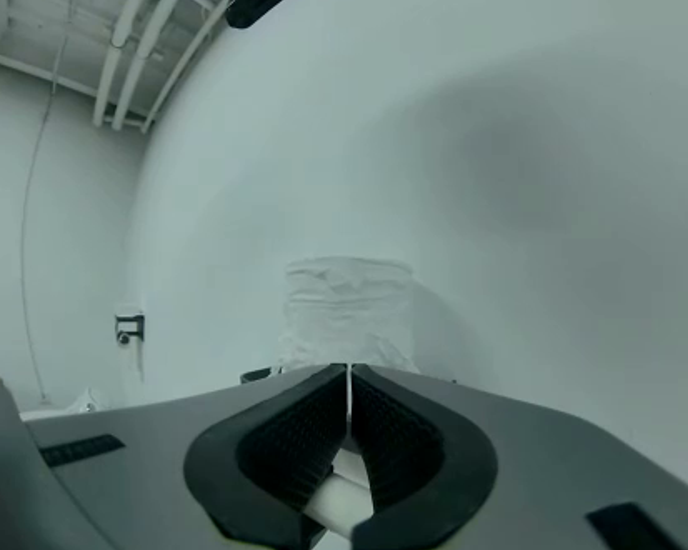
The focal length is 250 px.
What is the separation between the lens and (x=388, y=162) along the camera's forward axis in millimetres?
227

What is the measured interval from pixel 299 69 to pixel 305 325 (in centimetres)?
42.4

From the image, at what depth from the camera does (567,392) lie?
0.132 meters

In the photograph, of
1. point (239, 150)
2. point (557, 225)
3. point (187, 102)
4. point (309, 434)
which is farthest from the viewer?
point (187, 102)

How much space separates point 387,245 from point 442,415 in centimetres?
17.1

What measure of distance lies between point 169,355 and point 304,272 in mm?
654

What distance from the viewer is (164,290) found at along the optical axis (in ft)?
2.148

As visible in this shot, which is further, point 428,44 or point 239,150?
point 239,150

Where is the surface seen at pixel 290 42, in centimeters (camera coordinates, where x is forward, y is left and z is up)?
(37.6, 11.5, 46.2)

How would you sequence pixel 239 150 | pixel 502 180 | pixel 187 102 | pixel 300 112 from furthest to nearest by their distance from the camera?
pixel 187 102 > pixel 239 150 > pixel 300 112 > pixel 502 180

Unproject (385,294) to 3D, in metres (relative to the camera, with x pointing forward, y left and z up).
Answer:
(0.162, -0.027, -0.013)

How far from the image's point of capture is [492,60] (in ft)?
0.525

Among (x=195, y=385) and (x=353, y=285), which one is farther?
(x=195, y=385)

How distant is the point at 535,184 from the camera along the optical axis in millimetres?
148

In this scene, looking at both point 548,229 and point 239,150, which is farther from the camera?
point 239,150

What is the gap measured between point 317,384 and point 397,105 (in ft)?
0.857

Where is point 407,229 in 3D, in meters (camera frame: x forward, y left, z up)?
(0.213, -0.056, 0.040)

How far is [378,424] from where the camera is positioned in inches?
3.50

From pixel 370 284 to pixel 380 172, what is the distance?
0.131 meters

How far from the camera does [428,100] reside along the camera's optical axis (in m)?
0.201

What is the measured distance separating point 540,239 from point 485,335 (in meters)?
0.081

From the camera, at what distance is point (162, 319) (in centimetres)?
65.1

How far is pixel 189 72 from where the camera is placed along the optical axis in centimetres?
104.7
